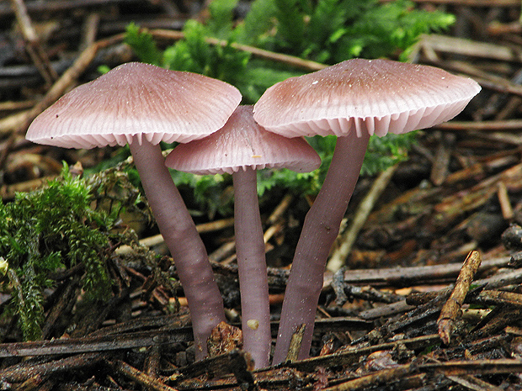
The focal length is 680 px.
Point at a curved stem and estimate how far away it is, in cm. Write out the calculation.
Position in the image: (317, 245)
Edges: (279, 362), (353, 134)
Size in the image = sqrt((353 - 279)^2 + (362 - 134)^2) = 240 px
True size: about 3.8 cm
Depth = focal length * true size / size in the image = 680 * 3.8 / 240 = 10.8 cm
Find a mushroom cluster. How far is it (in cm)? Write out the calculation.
Position in the image: (252, 150)
Edges: (29, 140), (477, 92)
Size in the image = sqrt((477 - 29)^2 + (140 - 92)^2) = 451 px
True size: about 6.7 cm
Depth = focal length * true size / size in the image = 680 * 6.7 / 451 = 10.1 cm
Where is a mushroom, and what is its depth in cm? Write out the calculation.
Position in the image: (352, 122)
Edges: (274, 361), (387, 61)
Size in the image = sqrt((387 - 274)^2 + (361 - 61)^2) = 321 px
True size: about 4.7 cm
Depth = focal length * true size / size in the image = 680 * 4.7 / 321 = 10.0 cm
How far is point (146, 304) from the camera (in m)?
0.120
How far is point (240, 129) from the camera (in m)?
0.102
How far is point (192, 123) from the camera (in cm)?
9.7
